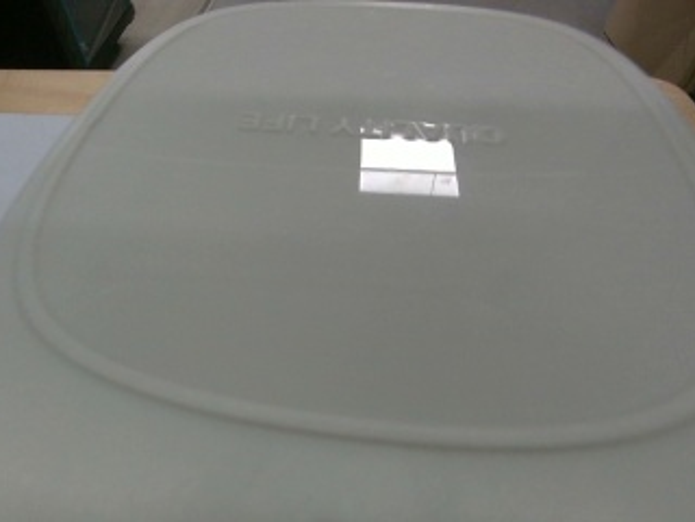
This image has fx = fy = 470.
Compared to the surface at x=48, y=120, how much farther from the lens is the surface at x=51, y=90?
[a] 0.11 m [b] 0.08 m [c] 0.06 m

c

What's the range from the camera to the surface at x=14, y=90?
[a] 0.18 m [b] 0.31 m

b

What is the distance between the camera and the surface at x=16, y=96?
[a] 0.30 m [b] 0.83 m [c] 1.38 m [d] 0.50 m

a

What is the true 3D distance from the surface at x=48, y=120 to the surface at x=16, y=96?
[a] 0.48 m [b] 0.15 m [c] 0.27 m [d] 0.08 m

d

